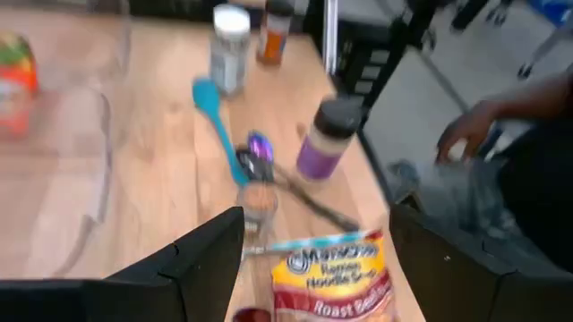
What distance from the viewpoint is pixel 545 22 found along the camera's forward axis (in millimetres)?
2958

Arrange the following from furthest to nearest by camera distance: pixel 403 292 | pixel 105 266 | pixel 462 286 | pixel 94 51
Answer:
1. pixel 94 51
2. pixel 403 292
3. pixel 105 266
4. pixel 462 286

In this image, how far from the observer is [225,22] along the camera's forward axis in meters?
0.352

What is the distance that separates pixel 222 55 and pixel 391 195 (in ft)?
0.937

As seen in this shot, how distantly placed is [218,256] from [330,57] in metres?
0.516

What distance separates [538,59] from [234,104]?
3200 millimetres

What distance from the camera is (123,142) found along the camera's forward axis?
1.101 ft

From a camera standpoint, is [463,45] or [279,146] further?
[463,45]

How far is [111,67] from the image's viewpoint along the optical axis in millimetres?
406

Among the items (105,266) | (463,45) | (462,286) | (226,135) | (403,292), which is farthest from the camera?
(463,45)

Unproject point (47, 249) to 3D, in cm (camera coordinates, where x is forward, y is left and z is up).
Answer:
(25.1, 21.1, -7.6)

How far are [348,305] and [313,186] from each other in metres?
0.148

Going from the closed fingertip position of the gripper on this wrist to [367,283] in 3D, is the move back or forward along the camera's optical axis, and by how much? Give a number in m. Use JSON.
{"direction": "forward", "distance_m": 0.139}

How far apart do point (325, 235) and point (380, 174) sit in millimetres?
132

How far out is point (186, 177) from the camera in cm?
32.7

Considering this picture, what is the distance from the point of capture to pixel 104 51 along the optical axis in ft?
1.384

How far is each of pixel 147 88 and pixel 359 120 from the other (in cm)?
29.2

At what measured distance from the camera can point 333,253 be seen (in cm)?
26.0

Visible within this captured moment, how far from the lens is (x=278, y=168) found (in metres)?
0.367

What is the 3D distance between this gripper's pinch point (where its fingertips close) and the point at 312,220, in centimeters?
22.8

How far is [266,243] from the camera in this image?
302 millimetres

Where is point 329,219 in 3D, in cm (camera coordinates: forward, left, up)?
(33.8, -4.7, -6.5)

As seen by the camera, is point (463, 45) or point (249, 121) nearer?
point (249, 121)

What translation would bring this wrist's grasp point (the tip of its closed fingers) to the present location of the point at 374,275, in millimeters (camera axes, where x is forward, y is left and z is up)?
(145, -66, -80)

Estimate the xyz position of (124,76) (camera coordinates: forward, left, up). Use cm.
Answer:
(40.1, 22.8, 12.2)

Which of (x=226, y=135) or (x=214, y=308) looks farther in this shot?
(x=226, y=135)

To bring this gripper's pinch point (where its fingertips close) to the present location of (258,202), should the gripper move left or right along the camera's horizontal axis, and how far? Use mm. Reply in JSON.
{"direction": "left", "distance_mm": 38}
